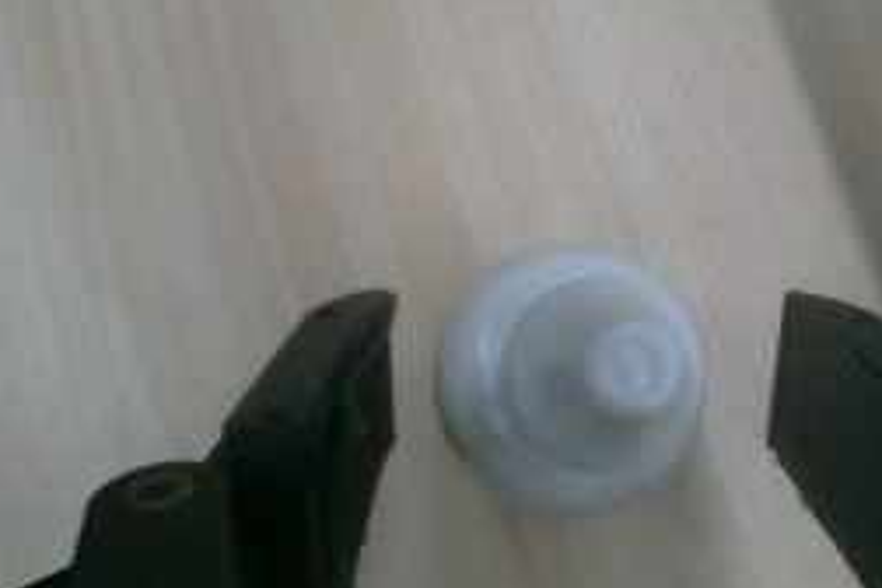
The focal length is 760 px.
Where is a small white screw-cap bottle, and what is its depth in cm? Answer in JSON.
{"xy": [561, 442], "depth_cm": 12.4}
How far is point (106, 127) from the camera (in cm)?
13.5
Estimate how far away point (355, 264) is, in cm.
13.4
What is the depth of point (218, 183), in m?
0.14
